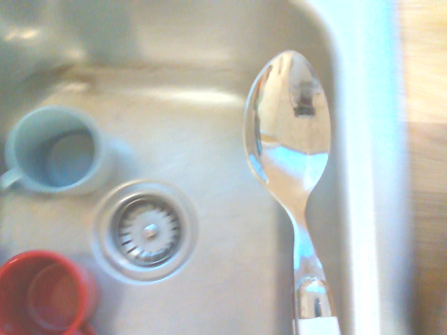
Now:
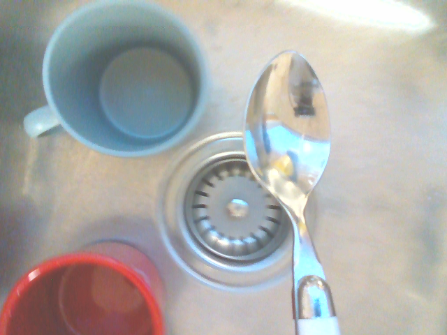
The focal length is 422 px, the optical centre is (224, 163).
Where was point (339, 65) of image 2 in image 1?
[199, 132]
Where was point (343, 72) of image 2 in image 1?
[202, 135]
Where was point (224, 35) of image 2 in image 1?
[126, 122]
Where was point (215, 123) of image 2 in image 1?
[125, 176]
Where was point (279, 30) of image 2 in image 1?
[160, 115]
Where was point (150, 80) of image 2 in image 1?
[81, 154]
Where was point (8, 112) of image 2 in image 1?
out of view
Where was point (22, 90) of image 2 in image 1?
out of view
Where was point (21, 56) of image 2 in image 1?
out of view
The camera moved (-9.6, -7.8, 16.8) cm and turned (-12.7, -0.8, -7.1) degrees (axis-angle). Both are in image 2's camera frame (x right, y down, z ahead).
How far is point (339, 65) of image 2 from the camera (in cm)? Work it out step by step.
In image 1: (199, 132)
Lens distortion: small
With the camera's turn undone = (199, 132) rotated by (12.7, 0.8, 7.1) degrees = (214, 32)
Disparity in x = 214 - 339 = -125 px
Pixels from centre = 214 - 224 = -10 px
Depth = (focal length × move right - pixels from centre × move ahead) / disparity = (422 × (-9.6) - (-10) × 16.8) / (-125) = (-4051.2 - (-168)) / (-125) = -3883.2 / (-125) = 31.1 cm
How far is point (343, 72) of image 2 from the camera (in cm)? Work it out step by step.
In image 1: (202, 135)
Lens distortion: small
With the camera's turn undone = (202, 135) rotated by (12.7, 0.8, 7.1) degrees = (217, 36)
Disparity in x = 217 - 343 = -126 px
Pixels from centre = 217 - 224 = -7 px
Depth = (focal length × move right - pixels from centre × move ahead) / disparity = (422 × (-9.6) - (-7) × 16.8) / (-126) = (-4051.2 - (-117.6)) / (-126) = -3933.6 / (-126) = 31.2 cm
